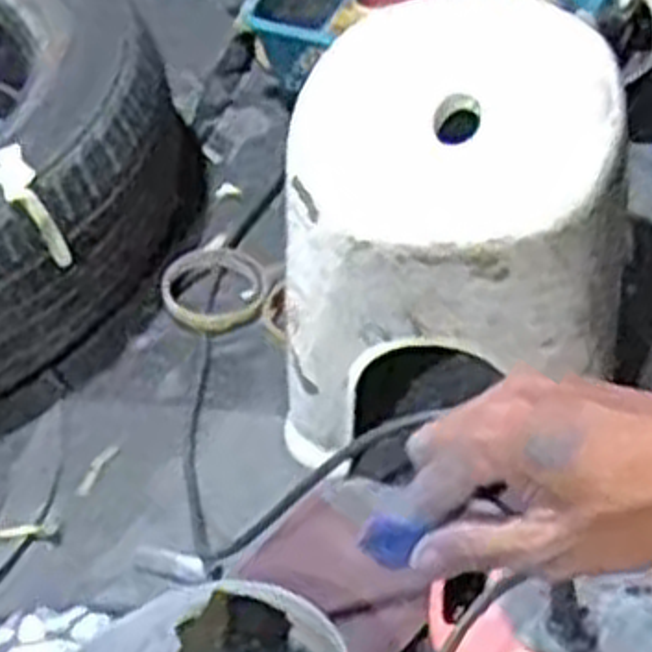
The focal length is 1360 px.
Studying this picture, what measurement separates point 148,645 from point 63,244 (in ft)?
1.06

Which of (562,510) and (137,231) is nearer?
(562,510)

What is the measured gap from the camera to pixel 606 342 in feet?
2.97

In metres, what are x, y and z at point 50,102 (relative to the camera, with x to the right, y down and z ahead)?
(-0.204, -0.166, 1.045)

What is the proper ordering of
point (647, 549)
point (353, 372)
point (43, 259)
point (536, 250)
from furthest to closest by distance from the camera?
point (43, 259) > point (353, 372) > point (536, 250) > point (647, 549)

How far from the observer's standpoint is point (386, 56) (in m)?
0.97

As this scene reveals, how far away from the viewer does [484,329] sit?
866 millimetres

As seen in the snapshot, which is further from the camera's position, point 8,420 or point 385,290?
point 8,420

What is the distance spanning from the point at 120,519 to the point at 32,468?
94mm

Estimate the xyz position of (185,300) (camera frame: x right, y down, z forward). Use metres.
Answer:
(-0.112, -0.020, 1.110)

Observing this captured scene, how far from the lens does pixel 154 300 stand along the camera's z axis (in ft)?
3.68

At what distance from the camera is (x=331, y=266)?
0.87 meters

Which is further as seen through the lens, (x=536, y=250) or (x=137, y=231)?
(x=137, y=231)

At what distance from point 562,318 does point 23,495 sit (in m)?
0.43

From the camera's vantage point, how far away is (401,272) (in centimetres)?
85.1

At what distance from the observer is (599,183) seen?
2.797 ft

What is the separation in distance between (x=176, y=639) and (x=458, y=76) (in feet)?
1.39

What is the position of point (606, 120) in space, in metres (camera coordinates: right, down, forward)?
(0.182, -0.133, 0.880)

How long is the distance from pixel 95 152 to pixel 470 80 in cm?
29.0

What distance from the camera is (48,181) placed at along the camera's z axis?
39.70 inches

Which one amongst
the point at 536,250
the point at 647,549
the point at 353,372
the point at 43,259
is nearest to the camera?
the point at 647,549

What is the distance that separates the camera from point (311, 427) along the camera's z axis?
980 millimetres

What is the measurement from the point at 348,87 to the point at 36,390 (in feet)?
1.13
